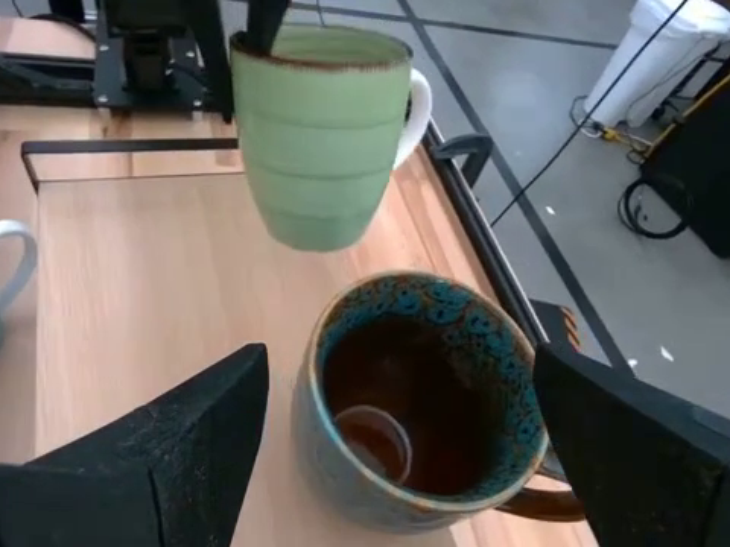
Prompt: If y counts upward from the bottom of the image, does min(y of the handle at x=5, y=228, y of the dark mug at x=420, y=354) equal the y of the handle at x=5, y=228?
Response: no

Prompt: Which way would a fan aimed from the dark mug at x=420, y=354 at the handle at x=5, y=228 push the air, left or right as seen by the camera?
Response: left

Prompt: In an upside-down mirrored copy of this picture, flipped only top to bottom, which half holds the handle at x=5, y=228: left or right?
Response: left

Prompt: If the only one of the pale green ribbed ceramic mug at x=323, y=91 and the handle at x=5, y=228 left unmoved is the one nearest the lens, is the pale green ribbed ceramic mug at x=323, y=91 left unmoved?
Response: yes

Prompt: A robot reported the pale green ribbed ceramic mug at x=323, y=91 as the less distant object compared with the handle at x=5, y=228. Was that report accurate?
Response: yes

